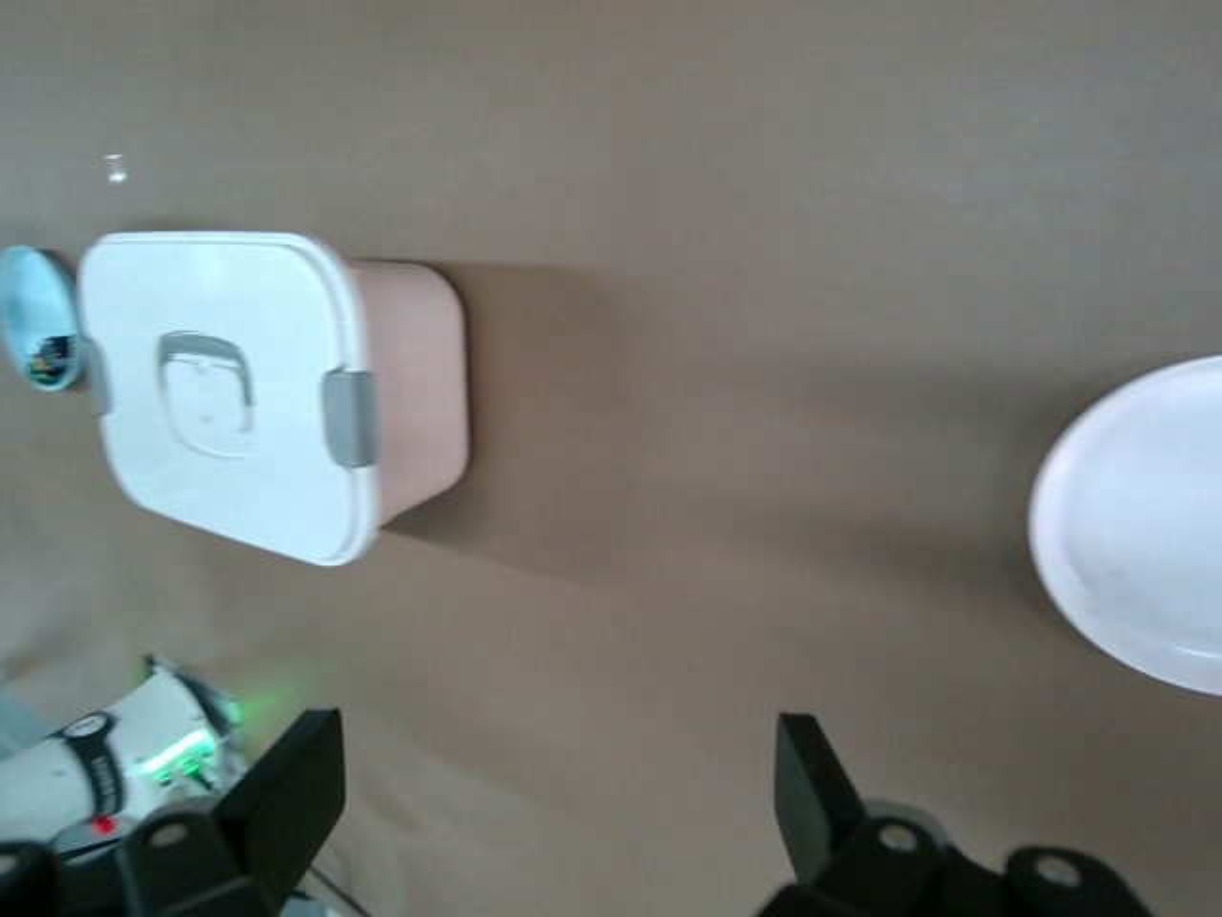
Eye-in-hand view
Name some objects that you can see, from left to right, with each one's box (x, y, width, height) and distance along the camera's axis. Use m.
light blue cup: [0, 246, 82, 146], 0.955 m
white plastic storage box: [80, 233, 388, 332], 0.525 m
white round plate: [1029, 357, 193, 336], 0.407 m

